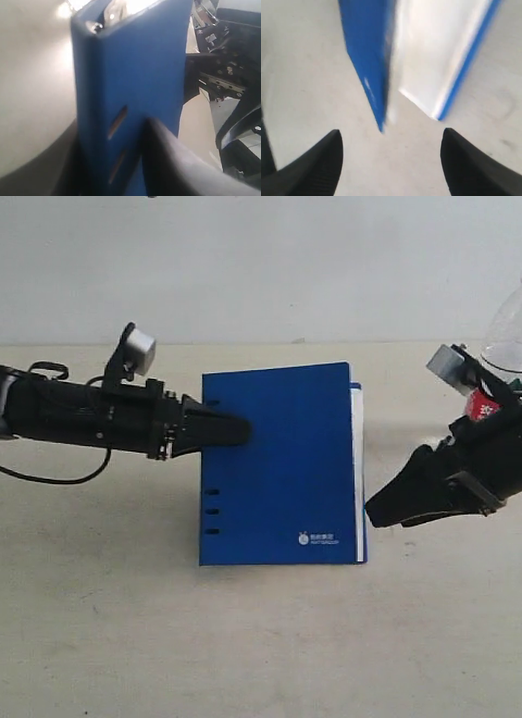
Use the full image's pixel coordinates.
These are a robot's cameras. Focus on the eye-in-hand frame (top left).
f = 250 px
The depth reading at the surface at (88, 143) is 8.5cm.
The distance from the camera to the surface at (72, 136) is 9.5cm.
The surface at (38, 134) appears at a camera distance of 20.7cm.
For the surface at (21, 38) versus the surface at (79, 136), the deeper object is the surface at (21, 38).
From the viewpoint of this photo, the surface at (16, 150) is 18.3cm away.
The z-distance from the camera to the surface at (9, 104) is 19.7cm.
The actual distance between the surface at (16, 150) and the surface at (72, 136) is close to 11.1cm.
